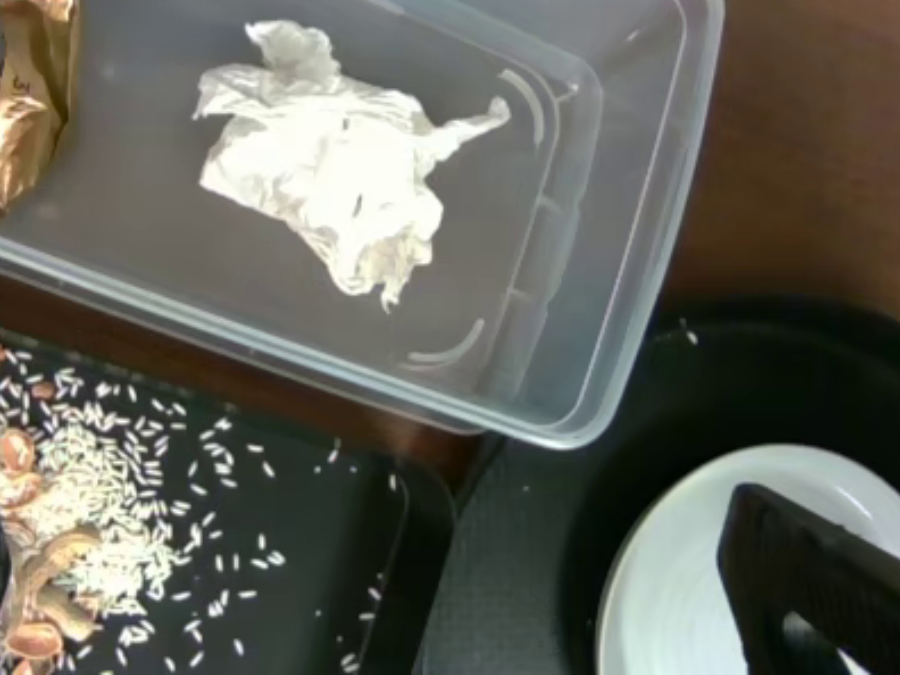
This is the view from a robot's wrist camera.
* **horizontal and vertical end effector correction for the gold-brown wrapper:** Left: 0.134 meters, up: 0.001 meters.
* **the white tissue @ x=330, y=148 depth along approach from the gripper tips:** 0.216 meters.
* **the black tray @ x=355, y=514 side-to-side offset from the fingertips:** Left: 0.006 meters.
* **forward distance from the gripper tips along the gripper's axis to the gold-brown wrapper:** 0.216 meters.
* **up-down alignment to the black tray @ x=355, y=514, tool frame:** Down: 0.170 meters.
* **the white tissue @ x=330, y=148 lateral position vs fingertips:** Left: 0.015 meters.
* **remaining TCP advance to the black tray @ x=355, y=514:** 0.175 meters.
